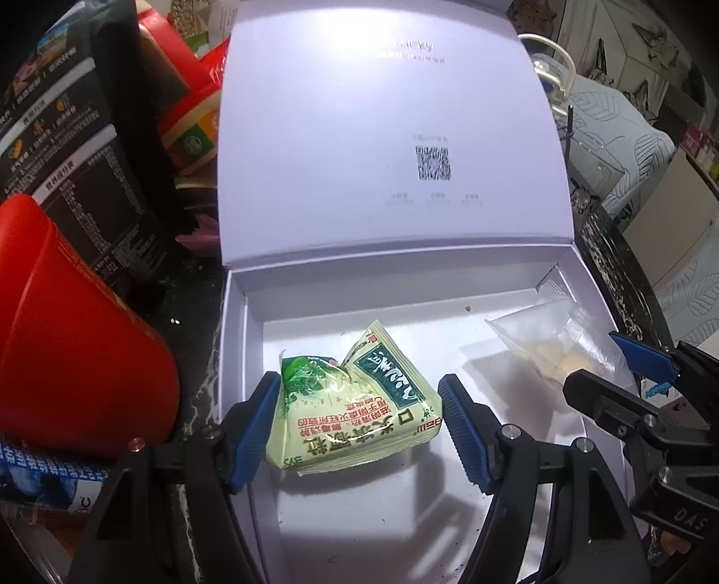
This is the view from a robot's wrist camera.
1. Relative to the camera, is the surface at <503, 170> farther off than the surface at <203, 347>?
No.
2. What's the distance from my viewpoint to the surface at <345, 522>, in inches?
4.5 inches.
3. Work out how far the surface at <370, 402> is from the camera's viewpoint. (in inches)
4.1 inches.
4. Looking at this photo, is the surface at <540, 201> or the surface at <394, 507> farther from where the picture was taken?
The surface at <540, 201>.
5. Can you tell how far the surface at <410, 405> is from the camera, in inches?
4.0 inches.
